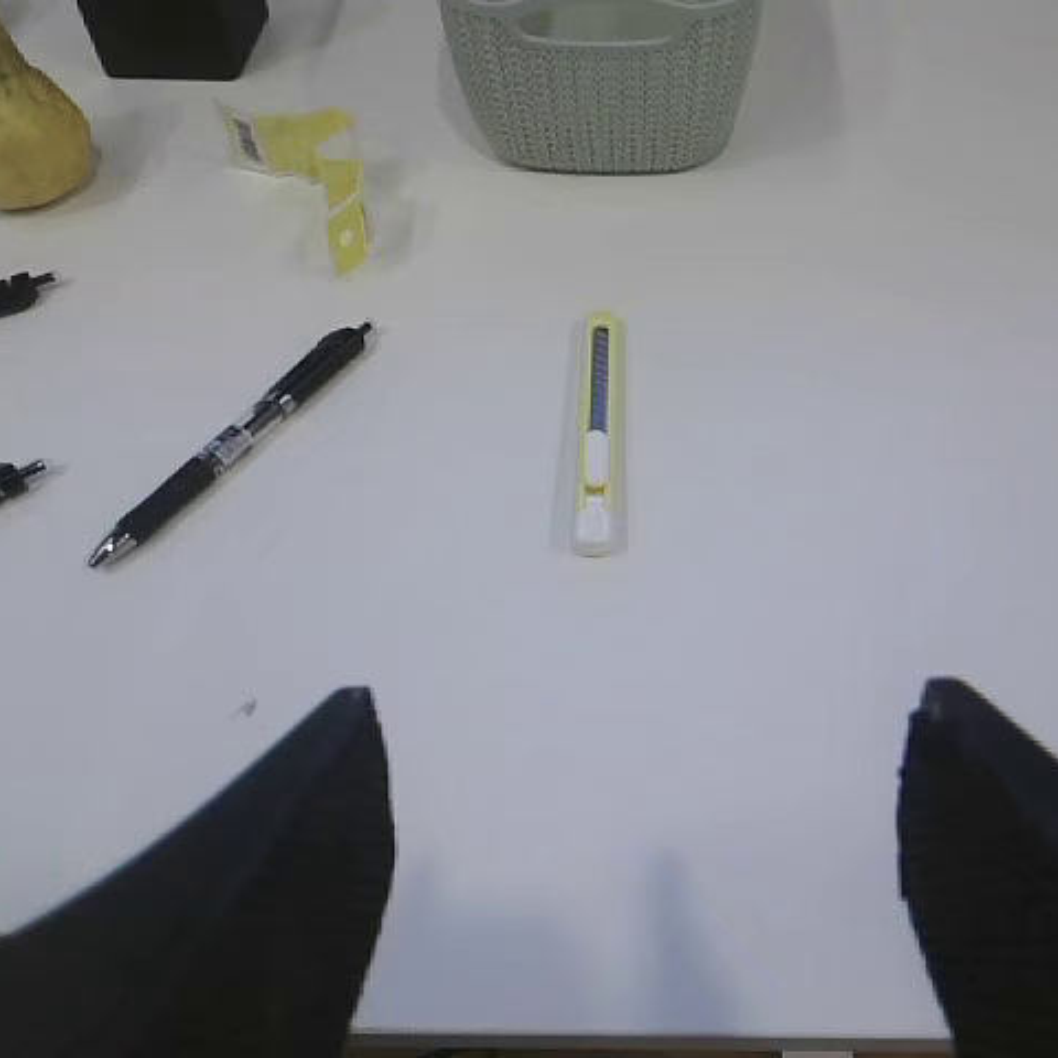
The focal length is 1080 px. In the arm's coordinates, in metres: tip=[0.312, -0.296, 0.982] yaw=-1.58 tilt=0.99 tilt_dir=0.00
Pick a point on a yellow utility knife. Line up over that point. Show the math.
Yellow utility knife: pixel (598, 430)
Going straight down, the gripper lands at: (628, 990)
Gap right in the image ≈ -0.011 m
Gap up in the image ≈ 0.201 m
Image right, in the arm's axes = (cos(yaw), sin(yaw)) = (cos(-1.58), sin(-1.58)) = (-0.009, -1.000)
Image up, in the arm's axes = (-sin(yaw), cos(yaw)) = (1.000, -0.009)
Move = gap right × image right + gap up × image up = -0.011 × (-0.009, -1.000) + 0.201 × (1.000, -0.009) = (0.201, 0.009) m
Target = tip + move = (0.312, -0.296) + (0.201, 0.009) = (0.513, -0.287) m
Length of the move = √(0.201² + 0.009²) = 0.201 m
Lined up before the move (within 0.02 m)? 0.201 ≥ 0.02, so no
